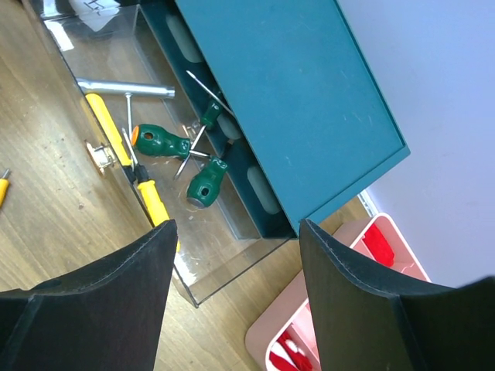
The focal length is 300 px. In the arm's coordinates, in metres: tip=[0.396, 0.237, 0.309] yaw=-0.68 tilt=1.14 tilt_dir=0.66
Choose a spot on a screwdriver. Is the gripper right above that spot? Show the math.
Screwdriver: pixel (4, 181)
Going straight down, the gripper lands at: (144, 244)
Offset right in the image ≈ -0.157 m
Offset up in the image ≈ 0.067 m
Image right, in the arm's axes = (cos(yaw), sin(yaw)) = (cos(-0.68), sin(-0.68)) = (0.778, -0.629)
Image up, in the arm's axes = (-sin(yaw), cos(yaw)) = (0.629, 0.778)
Move = offset right * image right + offset up * image up = -0.157 * (0.778, -0.629) + 0.067 * (0.629, 0.778) = (-0.080, 0.151) m
Goal = tip + move = (0.396, 0.237) + (-0.080, 0.151) = (0.316, 0.388) m
Length of the move = sqrt((-0.080)^2 + 0.151^2) = 0.171 m
Lined up (within 0.02 m)? 0.171 >= 0.02, so no
